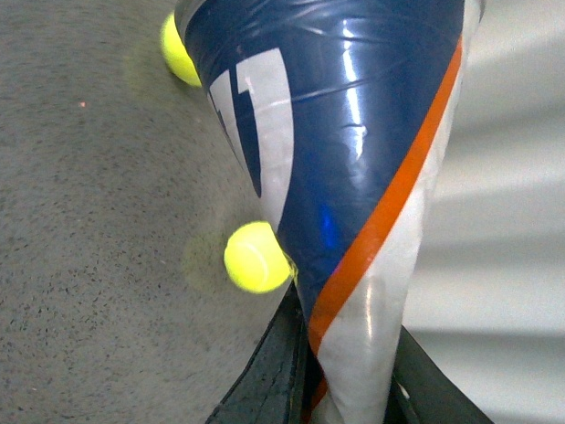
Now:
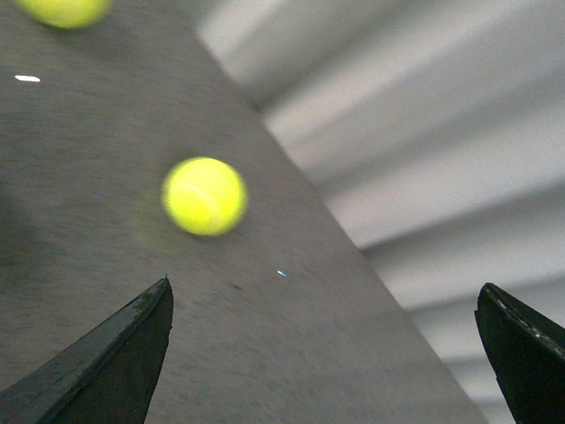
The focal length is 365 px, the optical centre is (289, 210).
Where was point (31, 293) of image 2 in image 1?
[101, 308]
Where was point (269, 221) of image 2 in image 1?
hidden
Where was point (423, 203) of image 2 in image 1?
[442, 312]
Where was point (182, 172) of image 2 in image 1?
[246, 232]
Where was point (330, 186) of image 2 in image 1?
hidden
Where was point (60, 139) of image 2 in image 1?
[160, 177]
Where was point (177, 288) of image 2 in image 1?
[209, 332]
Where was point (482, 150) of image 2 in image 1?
[512, 285]
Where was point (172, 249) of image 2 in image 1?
[215, 294]
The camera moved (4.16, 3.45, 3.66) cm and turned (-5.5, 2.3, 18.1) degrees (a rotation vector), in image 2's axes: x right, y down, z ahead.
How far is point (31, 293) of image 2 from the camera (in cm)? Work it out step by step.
Same point in image 1: (101, 308)
Lens distortion: small
Corrected for the turn = (101, 308) rotated by (5.5, -2.3, -18.1) degrees = (122, 328)
Shift in x = 122 - 31 = 91 px
Pixels from centre = 122 - 289 = -167 px
Depth = (focal length * move right - pixels from centre * move ahead) / shift = (365 * 4.16 - (-167) * 3.66) / 91 = (1518.4 - (-611.22)) / 91 = 2129.62 / 91 = 23.4 cm
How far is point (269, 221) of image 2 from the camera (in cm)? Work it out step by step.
Same point in image 1: hidden, so can't triangulate
Depth ~ 43.6 cm
